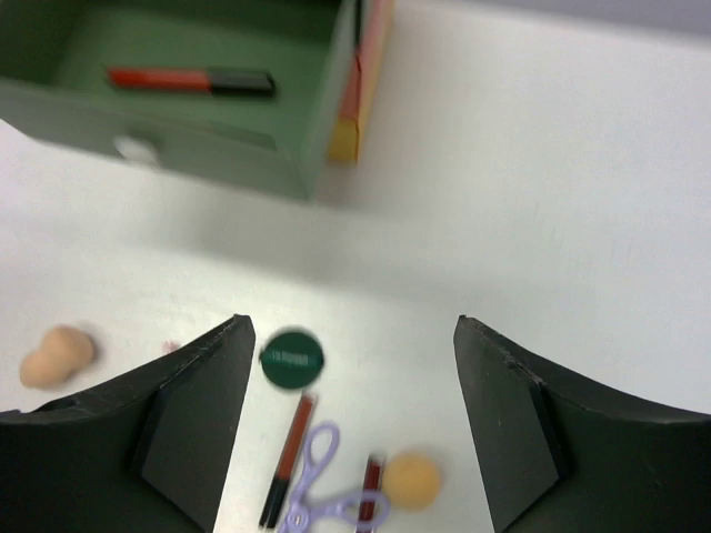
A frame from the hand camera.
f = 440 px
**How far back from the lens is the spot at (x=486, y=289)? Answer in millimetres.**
The spot at (x=486, y=289) sits about 393 mm away.

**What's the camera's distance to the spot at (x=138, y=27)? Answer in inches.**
11.1 in.

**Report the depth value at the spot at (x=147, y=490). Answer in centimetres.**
About 7.7 cm from the camera.

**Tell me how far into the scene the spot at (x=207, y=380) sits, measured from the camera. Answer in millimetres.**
About 107 mm from the camera.

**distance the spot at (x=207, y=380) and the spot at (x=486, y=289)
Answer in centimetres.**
About 32.6 cm, straight-line.

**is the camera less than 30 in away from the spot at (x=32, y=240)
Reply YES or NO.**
YES.

